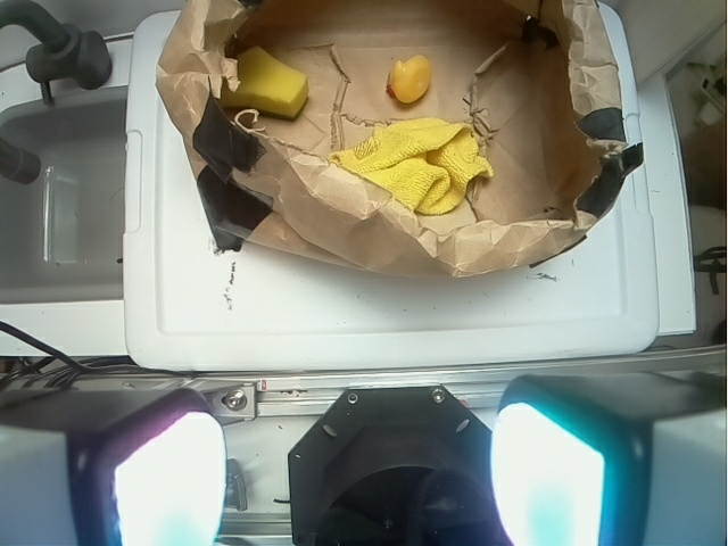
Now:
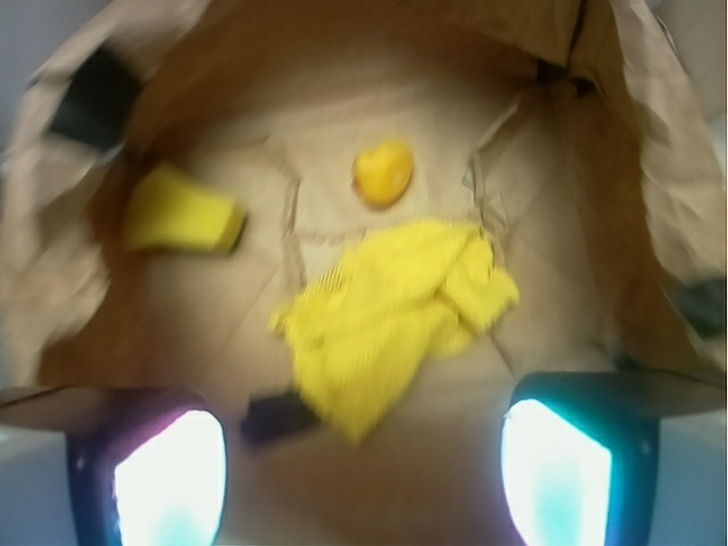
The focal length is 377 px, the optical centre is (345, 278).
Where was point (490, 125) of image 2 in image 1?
[486, 59]
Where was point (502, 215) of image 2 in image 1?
[487, 125]
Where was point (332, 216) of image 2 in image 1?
[369, 107]
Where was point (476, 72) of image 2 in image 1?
[481, 28]
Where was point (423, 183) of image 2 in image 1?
[435, 95]
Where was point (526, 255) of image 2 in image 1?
[500, 153]
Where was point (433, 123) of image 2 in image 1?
[448, 57]
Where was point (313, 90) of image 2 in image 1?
[368, 21]
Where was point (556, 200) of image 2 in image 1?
[526, 121]
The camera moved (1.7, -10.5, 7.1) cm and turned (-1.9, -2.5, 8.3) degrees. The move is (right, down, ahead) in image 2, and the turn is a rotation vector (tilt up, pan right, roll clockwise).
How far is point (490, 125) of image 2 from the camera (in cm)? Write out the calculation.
Match in image 1: (486, 59)
Lens distortion: too large to triangulate
Depth ≈ 19.4 cm
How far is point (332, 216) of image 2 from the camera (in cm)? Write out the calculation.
Match in image 1: (369, 107)
Lens distortion: small
Without the rotation = (369, 107) rotated by (1.9, 2.5, -8.3) degrees = (360, 88)
Parallax in y = 88 - 216 = -128 px
Pixels from centre = 88 - 278 = -190 px
Depth = (focal length · move down - pixels from centre · move ahead) / parallax = (377 · (-10.5) - (-190) · 7.1) / (-128) = (-3958.5 - (-1349)) / (-128) = -2609.5 / (-128) = 20.4 cm
